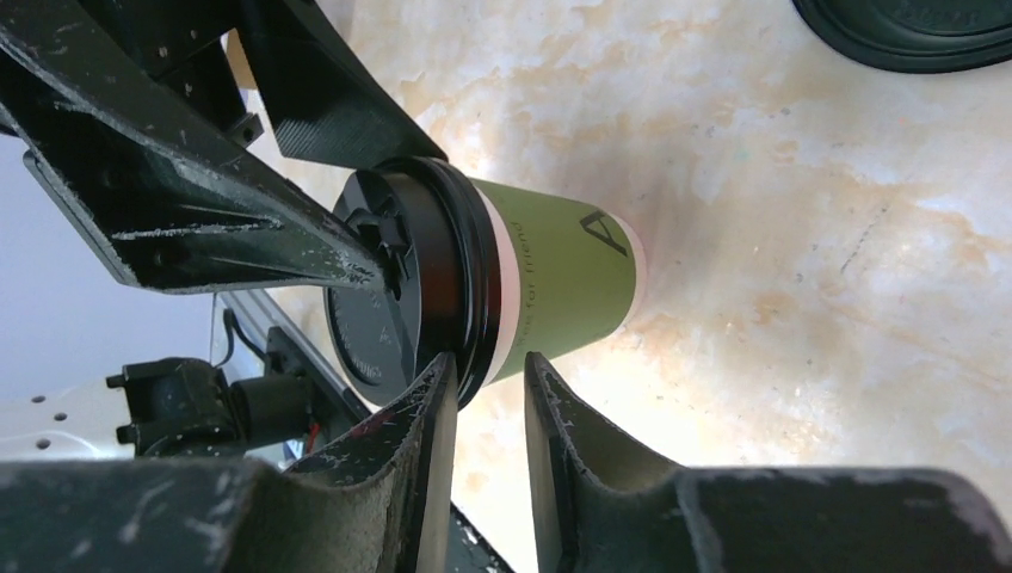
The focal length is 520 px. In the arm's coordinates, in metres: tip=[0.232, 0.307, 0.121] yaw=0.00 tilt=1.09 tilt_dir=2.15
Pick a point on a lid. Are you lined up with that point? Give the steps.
Lid: pixel (460, 299)
Where the gripper would land if lowered vertically: (493, 360)
Error right in the picture ≈ -0.005 m
Error up in the picture ≈ 0.018 m
Picture right, in the arm's axes = (cos(yaw), sin(yaw)) = (cos(0.00), sin(0.00)) = (1.000, 0.000)
Picture up, in the arm's axes = (-sin(yaw), cos(yaw)) = (0.000, 1.000)
Move = error right × picture right + error up × picture up = -0.005 × (1.000, 0.000) + 0.018 × (0.000, 1.000) = (-0.005, 0.018) m
Goal = tip + move = (0.232, 0.307) + (-0.005, 0.018) = (0.227, 0.325) m
Distance to move = √((-0.005)² + 0.018²) = 0.019 m
Lined up (within 0.02 m)? 0.019 < 0.02, so yes
